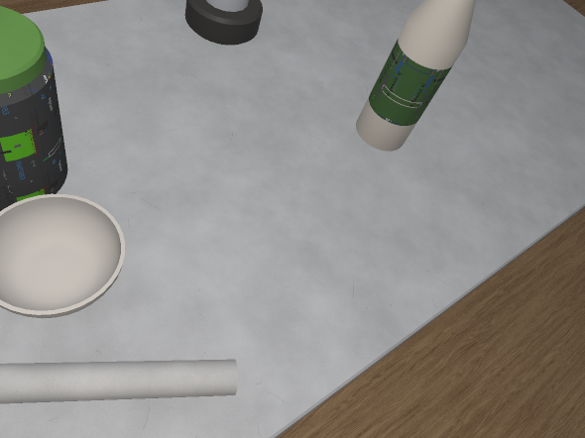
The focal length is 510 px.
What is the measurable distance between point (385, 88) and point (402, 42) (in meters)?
0.051

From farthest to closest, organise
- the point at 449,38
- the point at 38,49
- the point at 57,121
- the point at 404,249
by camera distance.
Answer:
the point at 404,249
the point at 449,38
the point at 57,121
the point at 38,49

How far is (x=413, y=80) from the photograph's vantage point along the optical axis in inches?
19.26

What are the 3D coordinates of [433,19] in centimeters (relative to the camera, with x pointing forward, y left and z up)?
(44.8, -12.5, 17.7)

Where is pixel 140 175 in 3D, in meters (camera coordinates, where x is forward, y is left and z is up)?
(0.462, 0.140, 0.040)

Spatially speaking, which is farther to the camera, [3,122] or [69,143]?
[69,143]

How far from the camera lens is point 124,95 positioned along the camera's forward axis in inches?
20.21

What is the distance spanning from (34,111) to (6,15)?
0.221 feet

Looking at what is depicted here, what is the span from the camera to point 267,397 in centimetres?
37.8

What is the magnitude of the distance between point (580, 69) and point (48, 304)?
809 mm

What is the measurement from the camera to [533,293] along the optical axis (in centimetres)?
164.3

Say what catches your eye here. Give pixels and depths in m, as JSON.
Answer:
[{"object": "bowl", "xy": [49, 256], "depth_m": 0.392}]

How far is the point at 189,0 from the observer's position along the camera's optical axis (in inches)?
22.84

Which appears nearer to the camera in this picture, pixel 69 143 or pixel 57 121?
pixel 57 121

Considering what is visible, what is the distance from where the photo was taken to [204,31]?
23.06 inches

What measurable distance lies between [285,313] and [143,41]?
1.167 ft

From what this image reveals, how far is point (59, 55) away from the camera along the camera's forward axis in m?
0.522

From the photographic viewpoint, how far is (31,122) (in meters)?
0.344
